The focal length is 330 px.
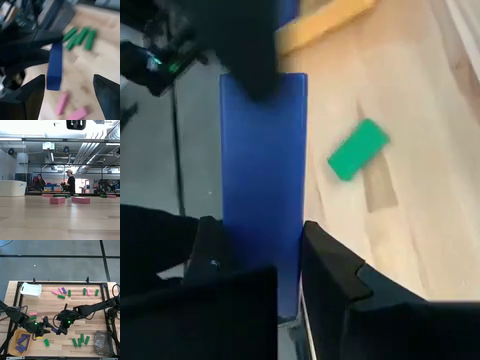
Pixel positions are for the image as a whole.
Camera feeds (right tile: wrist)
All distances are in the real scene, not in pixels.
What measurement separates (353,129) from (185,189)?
6.357ft

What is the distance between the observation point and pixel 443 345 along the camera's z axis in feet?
0.121

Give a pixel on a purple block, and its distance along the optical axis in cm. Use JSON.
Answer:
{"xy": [264, 171], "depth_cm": 9.5}

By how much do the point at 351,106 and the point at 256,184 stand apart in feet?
0.924

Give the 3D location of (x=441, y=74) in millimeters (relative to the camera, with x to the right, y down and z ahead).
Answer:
(126, -95, 302)

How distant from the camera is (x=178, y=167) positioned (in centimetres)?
219.9

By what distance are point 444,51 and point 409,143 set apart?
87 millimetres

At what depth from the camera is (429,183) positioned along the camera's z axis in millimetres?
297

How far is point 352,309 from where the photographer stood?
0.198 ft

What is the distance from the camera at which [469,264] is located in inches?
10.67

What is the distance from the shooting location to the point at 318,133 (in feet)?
1.249

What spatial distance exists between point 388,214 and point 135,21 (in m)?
3.108

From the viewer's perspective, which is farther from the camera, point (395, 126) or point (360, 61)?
point (360, 61)

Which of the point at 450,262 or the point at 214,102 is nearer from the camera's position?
the point at 450,262

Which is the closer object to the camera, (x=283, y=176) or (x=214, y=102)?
(x=283, y=176)

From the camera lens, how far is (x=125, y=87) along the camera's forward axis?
2989mm

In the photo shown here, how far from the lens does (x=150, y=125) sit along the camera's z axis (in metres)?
2.553

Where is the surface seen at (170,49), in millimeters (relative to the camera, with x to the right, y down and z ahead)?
(-250, -252, 603)
